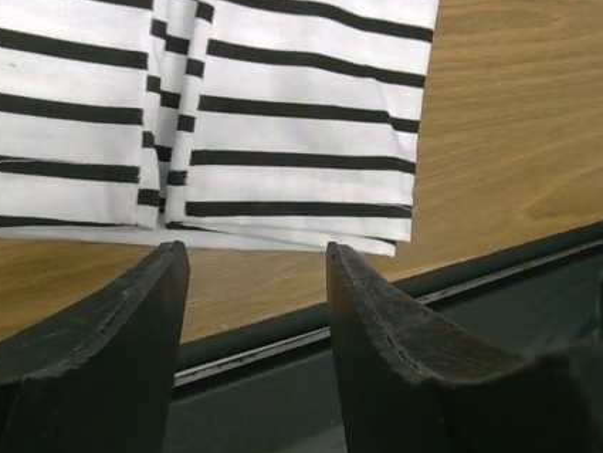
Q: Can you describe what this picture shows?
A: White fabric with black stripes lies folded on a brown wood-grain surface. Two dark gripper fingers reach in from the bottom of the view. A dark edge or frame runs along the lower side of the surface.
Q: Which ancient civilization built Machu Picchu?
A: The Inca
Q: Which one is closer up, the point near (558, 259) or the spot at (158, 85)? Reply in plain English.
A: I'd say the spot at (158, 85).
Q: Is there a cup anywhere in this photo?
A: No, there isn't.
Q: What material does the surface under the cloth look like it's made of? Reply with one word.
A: Wood
